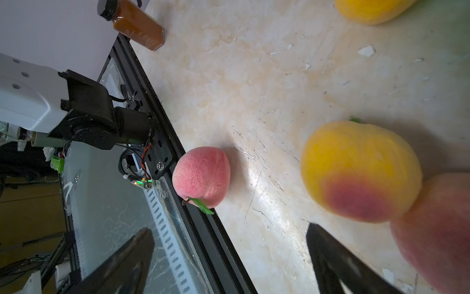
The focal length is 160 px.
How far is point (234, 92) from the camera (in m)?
0.25
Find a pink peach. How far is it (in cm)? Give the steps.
Position in the image: (202, 177)
Edges: (176, 165), (229, 183)
Span in pixels = sqrt((229 - 176)^2 + (183 - 165)^2) = 56 px
Actual span ≈ 6.9 cm
Depth = focal length * actual span / span in pixels = 160 * 6.9 / 56 = 19.7 cm
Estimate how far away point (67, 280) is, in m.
0.48
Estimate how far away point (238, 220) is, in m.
0.23
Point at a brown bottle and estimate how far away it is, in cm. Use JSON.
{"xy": [135, 22], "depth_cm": 30.9}
